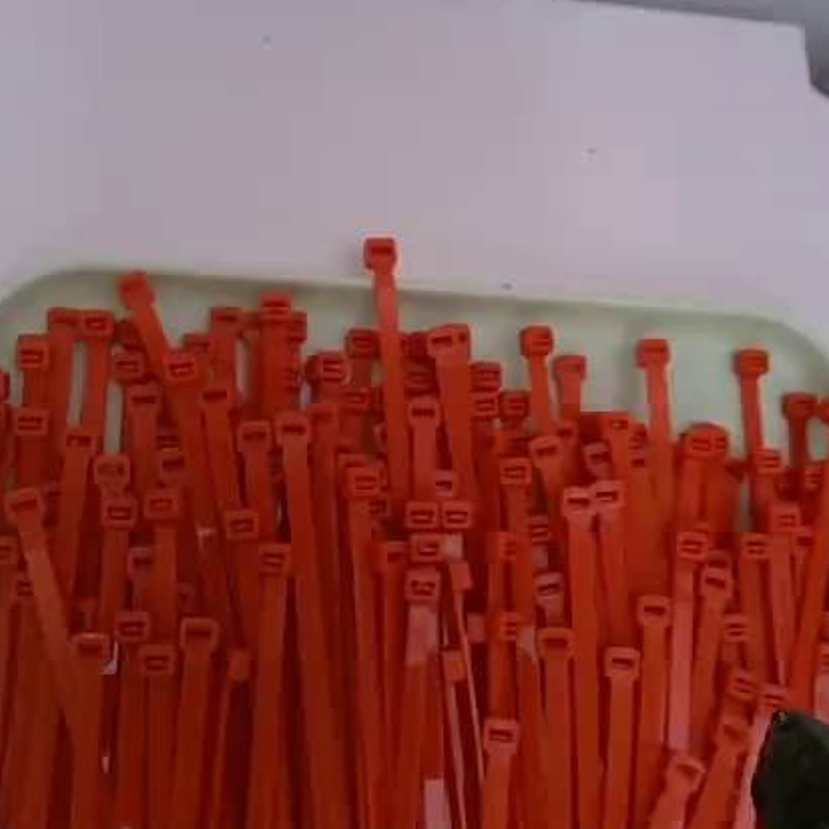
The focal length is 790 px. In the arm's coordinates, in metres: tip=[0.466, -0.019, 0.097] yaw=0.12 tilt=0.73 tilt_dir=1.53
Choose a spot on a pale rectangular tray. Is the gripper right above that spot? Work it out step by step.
Pale rectangular tray: at (597, 318)
Going straight down, the gripper lands at: (319, 722)
Gap right in the picture ≈ 0.085 m
Gap up in the picture ≈ 0.119 m
Picture right, in the arm's axes = (cos(yaw), sin(yaw)) = (cos(0.12), sin(0.12)) = (0.993, 0.120)
Picture up, in the arm's axes = (-sin(yaw), cos(yaw)) = (-0.120, 0.993)
Move = gap right × picture right + gap up × picture up = 0.085 × (0.993, 0.120) + 0.119 × (-0.120, 0.993) = (0.070, 0.128) m
Goal = tip + move = (0.466, -0.019) + (0.070, 0.128) = (0.536, 0.109) m
Length of the move = √(0.070² + 0.128²) = 0.146 m
Lined up (within 0.02 m)? 0.146 ≥ 0.02, so no
